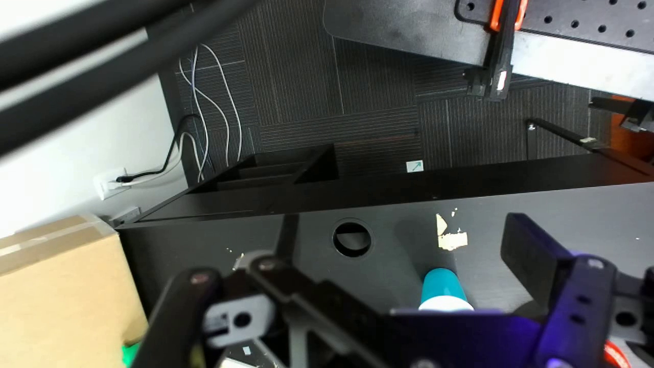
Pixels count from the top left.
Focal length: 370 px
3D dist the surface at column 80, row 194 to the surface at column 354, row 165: 36.0 inches
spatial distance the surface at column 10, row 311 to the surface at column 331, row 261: 22.6 inches
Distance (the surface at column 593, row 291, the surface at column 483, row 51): 22.9 inches
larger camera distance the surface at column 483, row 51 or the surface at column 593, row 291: the surface at column 483, row 51
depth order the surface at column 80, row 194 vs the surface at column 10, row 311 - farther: the surface at column 80, row 194
